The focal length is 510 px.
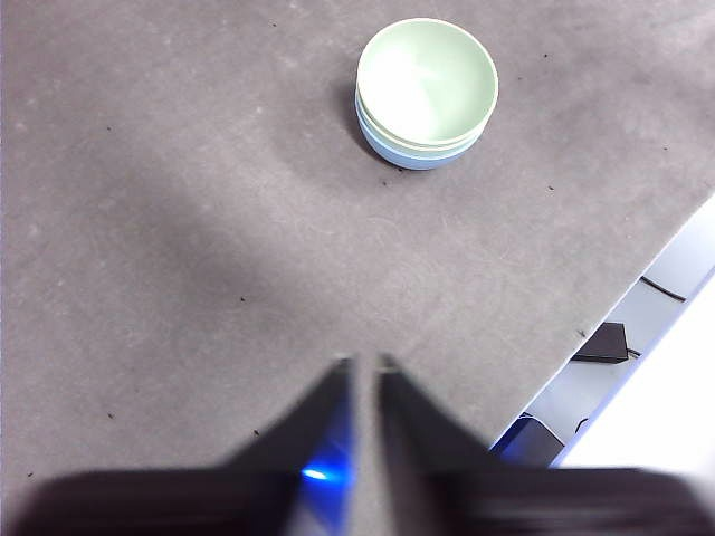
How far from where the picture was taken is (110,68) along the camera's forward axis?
1.891 ft

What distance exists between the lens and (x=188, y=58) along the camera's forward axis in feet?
1.941

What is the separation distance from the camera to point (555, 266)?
528 millimetres

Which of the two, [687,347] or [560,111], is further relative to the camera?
[560,111]

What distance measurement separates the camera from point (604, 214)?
55.6cm

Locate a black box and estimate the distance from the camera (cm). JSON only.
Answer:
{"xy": [603, 341], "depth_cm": 130.7}

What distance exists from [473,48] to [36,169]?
0.481 m

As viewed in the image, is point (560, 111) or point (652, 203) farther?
point (560, 111)

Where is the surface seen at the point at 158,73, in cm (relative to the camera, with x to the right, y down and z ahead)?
(-23.6, -22.3, 57.9)

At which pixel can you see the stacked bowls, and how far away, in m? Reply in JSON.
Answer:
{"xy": [427, 94], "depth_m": 0.603}

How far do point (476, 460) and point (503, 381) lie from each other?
0.421 m

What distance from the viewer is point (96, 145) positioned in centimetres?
53.8

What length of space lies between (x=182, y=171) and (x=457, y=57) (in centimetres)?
33.1

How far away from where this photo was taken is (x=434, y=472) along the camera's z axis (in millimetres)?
70

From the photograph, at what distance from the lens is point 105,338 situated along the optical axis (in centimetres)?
46.5

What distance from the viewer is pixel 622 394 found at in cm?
50.2

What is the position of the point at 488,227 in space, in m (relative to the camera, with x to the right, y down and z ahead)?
(0.131, -0.044, 0.539)

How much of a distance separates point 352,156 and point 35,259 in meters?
0.331

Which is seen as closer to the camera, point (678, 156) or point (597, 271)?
point (597, 271)
